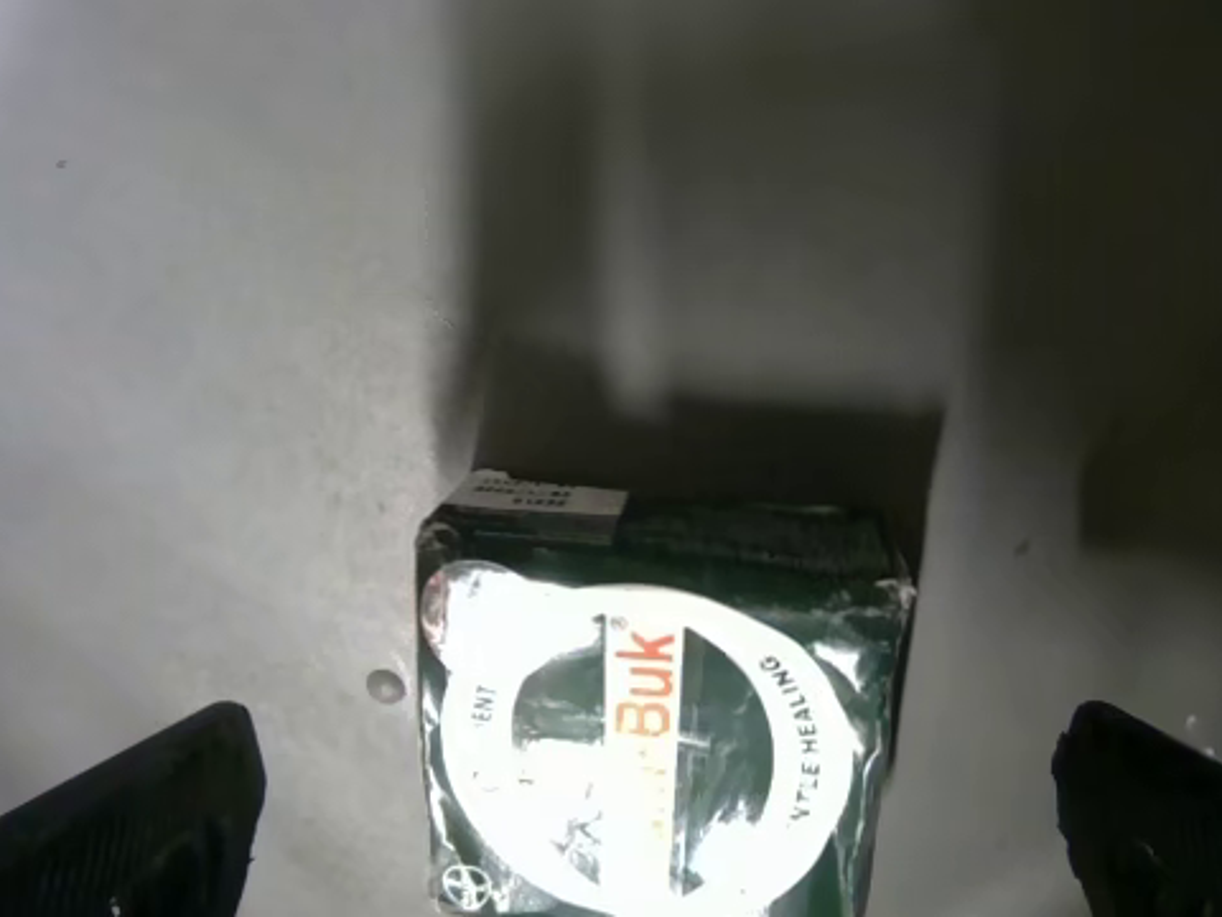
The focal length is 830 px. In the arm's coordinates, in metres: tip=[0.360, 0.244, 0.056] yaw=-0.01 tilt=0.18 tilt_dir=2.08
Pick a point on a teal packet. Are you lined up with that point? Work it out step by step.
Teal packet: pixel (663, 640)
Going straight down, the gripper lands at: (650, 699)
Offset right in the image ≈ 0.002 m
Offset up in the image ≈ 0.009 m
Image right, in the arm's axes = (cos(yaw), sin(yaw)) = (cos(-0.01), sin(-0.01)) = (1.000, -0.010)
Image up, in the arm's axes = (-sin(yaw), cos(yaw)) = (0.010, 1.000)
Move = offset right * image right + offset up * image up = 0.002 * (1.000, -0.010) + 0.009 * (0.010, 1.000) = (0.002, 0.009) m
Goal = tip + move = (0.360, 0.244) + (0.002, 0.009) = (0.362, 0.253) m
Distance to move = sqrt(0.002^2 + 0.009^2) = 0.009 m
Lined up (within 0.02 m)? 0.009 < 0.02, so yes
